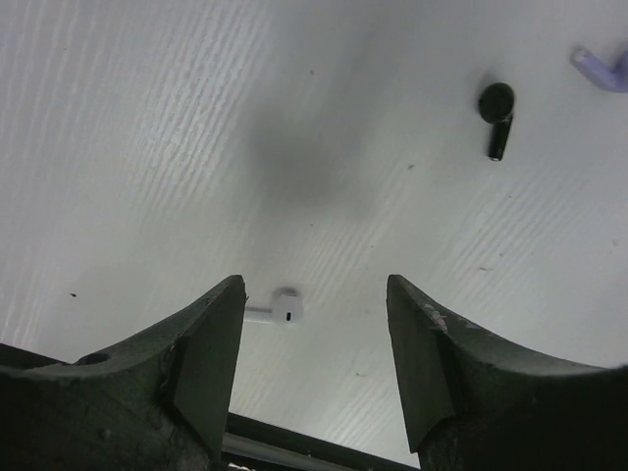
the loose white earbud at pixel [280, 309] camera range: 0.195 m
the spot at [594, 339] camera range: 0.220 m
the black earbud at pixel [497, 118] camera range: 0.152 m
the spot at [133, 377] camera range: 0.061 m
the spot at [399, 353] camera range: 0.124 m
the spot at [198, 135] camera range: 0.156 m
